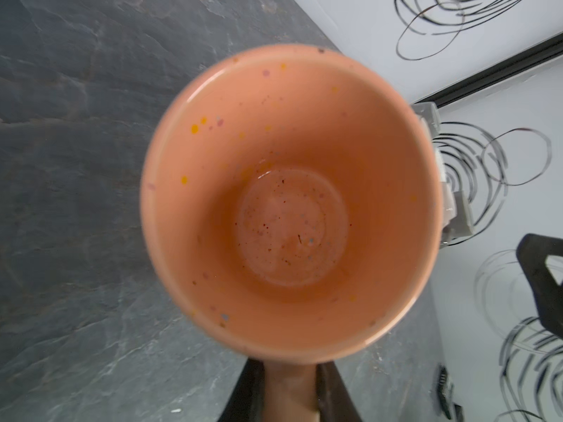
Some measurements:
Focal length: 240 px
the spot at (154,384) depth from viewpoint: 135 millimetres
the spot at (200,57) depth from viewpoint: 202 millimetres
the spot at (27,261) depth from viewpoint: 111 millimetres
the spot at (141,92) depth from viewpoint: 162 millimetres
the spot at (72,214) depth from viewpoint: 125 millimetres
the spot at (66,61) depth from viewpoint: 136 millimetres
